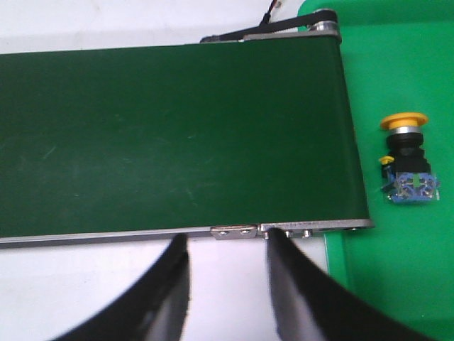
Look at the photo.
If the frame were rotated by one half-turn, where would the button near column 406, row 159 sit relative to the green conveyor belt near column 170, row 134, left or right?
left
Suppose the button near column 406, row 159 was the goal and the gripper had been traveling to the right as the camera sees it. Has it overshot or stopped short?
stopped short
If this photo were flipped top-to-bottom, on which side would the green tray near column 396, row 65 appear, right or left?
right
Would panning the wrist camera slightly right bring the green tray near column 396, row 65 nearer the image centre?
yes
